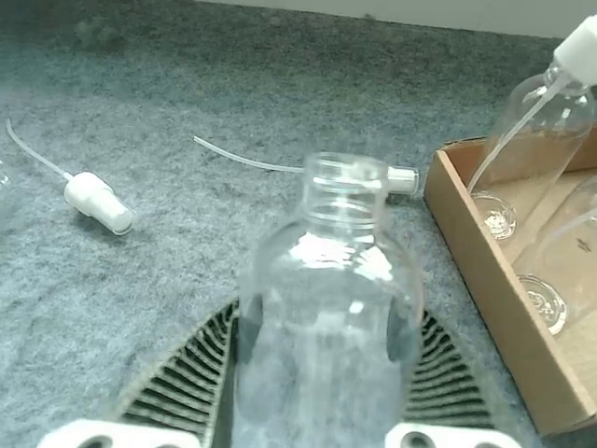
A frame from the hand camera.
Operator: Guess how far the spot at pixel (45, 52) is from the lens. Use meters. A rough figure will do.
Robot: 0.37
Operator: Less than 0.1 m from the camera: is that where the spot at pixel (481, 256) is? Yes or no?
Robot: No
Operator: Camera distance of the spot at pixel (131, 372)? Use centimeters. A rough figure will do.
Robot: 21
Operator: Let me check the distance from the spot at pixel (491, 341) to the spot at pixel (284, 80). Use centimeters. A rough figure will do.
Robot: 25
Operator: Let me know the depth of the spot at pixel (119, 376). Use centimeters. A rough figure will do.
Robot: 21
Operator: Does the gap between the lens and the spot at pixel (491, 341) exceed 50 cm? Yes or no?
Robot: No
